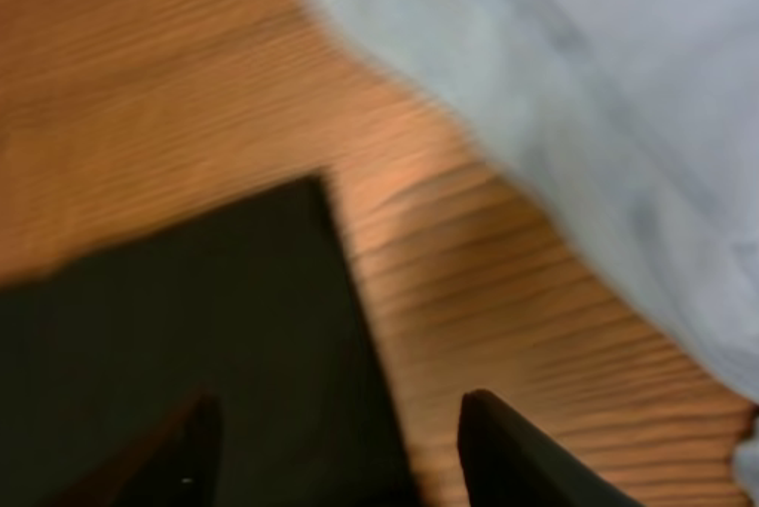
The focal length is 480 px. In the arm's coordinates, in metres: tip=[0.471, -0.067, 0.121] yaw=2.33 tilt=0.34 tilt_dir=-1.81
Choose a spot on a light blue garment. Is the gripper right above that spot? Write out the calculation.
Light blue garment: pixel (626, 81)
Going straight down, the gripper lands at: (392, 276)
Error right in the image ≈ 0.085 m
Error up in the image ≈ 0.081 m
Image right, in the arm's axes = (cos(yaw), sin(yaw)) = (cos(2.33), sin(2.33)) = (-0.688, 0.725)
Image up, in the arm's axes = (-sin(yaw), cos(yaw)) = (-0.725, -0.688)
Move = error right × image right + error up × image up = 0.085 × (-0.688, 0.725) + 0.081 × (-0.725, -0.688) = (-0.117, 0.006) m
New position = tip + move = (0.471, -0.067) + (-0.117, 0.006) = (0.354, -0.061) m
Distance to move = √((-0.117)² + 0.006²) = 0.117 m
Lined up (within 0.02 m)? 0.117 ≥ 0.02, so no
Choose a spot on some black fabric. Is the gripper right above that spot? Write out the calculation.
Black fabric: pixel (21, 379)
Going straight down, the gripper lands at: (392, 276)
Error right in the image ≈ -0.207 m
Error up in the image ≈ -0.072 m
Image right, in the arm's axes = (cos(yaw), sin(yaw)) = (cos(2.33), sin(2.33)) = (-0.688, 0.725)
Image up, in the arm's axes = (-sin(yaw), cos(yaw)) = (-0.725, -0.688)
Move = error right × image right + error up × image up = -0.207 × (-0.688, 0.725) + (-0.072) × (-0.725, -0.688) = (0.195, -0.101) m
New position = tip + move = (0.471, -0.067) + (0.195, -0.101) = (0.666, -0.168) m
Distance to move = √(0.195² + (-0.101)²) = 0.220 m
Lined up (within 0.02 m)? 0.220 ≥ 0.02, so no
